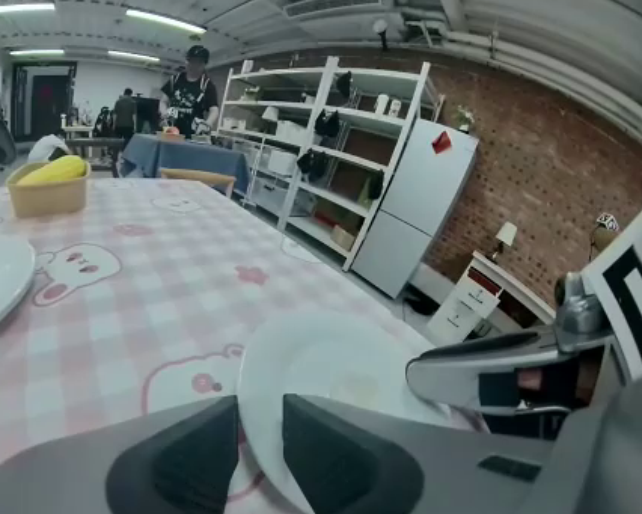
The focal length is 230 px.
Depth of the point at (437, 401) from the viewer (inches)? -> The point at (437, 401) sits 5.7 in from the camera.
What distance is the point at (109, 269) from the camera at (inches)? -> From the viewpoint of this photo, the point at (109, 269) is 5.7 in away.
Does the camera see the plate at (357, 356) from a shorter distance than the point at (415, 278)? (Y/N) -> Y
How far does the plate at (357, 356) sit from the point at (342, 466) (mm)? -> The vector from the point at (342, 466) to the plate at (357, 356) has a length of 101 mm.
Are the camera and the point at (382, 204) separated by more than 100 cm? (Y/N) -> Y
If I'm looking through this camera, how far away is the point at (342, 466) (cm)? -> The point at (342, 466) has a depth from the camera of 5.9 cm.
